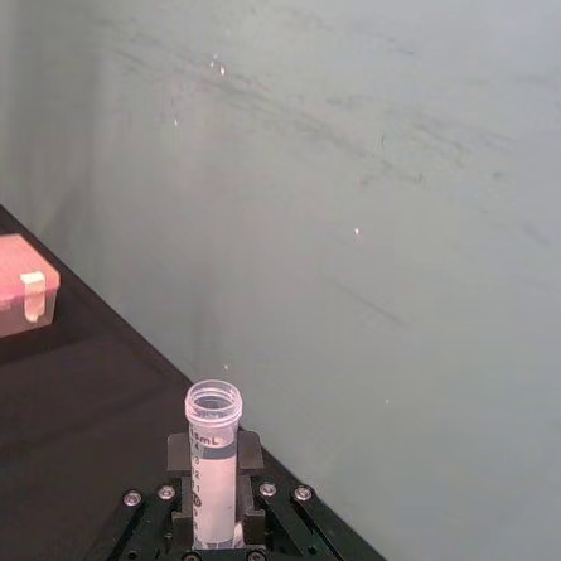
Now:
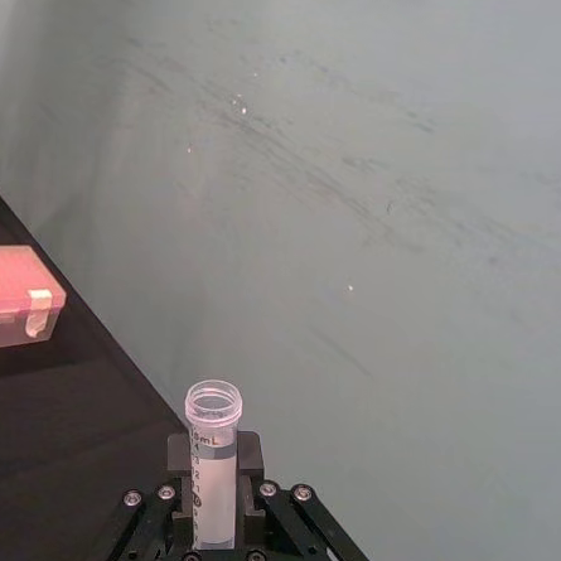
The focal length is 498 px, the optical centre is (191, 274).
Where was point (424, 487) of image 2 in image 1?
[461, 421]
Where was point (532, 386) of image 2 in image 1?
[557, 299]
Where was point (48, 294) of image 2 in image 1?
[41, 276]
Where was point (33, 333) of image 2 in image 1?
[33, 318]
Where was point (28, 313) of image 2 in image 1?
[23, 298]
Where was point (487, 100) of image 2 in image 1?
[467, 8]
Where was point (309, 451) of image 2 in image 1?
[341, 404]
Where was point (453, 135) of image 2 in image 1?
[437, 53]
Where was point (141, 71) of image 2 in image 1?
[116, 51]
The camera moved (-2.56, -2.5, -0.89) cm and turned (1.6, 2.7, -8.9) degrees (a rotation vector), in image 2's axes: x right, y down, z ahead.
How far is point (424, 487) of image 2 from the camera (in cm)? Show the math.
In image 1: (461, 421)
Lens distortion: small
Corrected for the turn = (461, 421) rotated by (-1.6, -2.7, 8.9) degrees = (407, 470)
Shift in x = 407 − 424 = -17 px
Pixels from centre = 407 − 191 = 216 px
Depth = (focal length × move right − pixels from centre × move ahead) / shift = (498 × (-2.56) − 216 × (-0.89)) / (-17) = (-1274.88 − (-192.24)) / (-17) = -1082.64 / (-17) = 63.7 cm
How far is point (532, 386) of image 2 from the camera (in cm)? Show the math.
In image 1: (557, 299)
Lens distortion: small
Corrected for the turn = (557, 299) rotated by (-1.6, -2.7, 8.9) degrees = (514, 365)
Shift in y = 365 − 386 = -21 px
Pixels from centre = 365 − 274 = 91 px
Depth = (focal length × move down − pixels from centre × move ahead) / shift = (498 × (-2.5) − 91 × (-0.89)) / (-21) = (-1245 − (-80.99)) / (-21) = -1164.01 / (-21) = 55.4 cm
